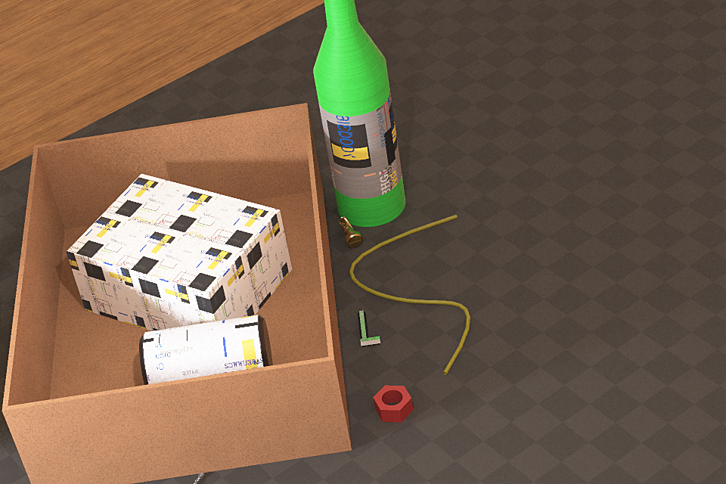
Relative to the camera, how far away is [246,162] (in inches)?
69.06

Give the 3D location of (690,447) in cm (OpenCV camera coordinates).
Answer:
(29.7, 18.6, 143.8)

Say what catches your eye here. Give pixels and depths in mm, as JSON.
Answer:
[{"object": "bolt", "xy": [351, 235], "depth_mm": 1695}, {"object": "nut", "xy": [391, 397], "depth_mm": 1522}]

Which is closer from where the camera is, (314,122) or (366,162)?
(366,162)

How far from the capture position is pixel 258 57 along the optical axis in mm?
2015

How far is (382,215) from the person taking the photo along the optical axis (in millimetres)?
1724

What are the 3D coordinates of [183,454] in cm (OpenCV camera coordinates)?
(-16.7, 19.8, 147.1)

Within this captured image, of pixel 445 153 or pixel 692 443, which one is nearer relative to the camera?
pixel 692 443

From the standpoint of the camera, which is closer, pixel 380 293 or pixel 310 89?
pixel 380 293

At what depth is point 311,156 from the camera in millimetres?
1642

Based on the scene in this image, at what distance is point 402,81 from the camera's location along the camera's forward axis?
1934mm

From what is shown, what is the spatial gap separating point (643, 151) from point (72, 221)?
646mm

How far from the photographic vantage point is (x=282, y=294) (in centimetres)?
166.1

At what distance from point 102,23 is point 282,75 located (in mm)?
1720

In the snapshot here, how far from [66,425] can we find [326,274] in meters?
0.284

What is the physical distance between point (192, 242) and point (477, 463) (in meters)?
0.379

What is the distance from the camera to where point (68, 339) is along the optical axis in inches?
64.98

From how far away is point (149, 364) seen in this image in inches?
59.98
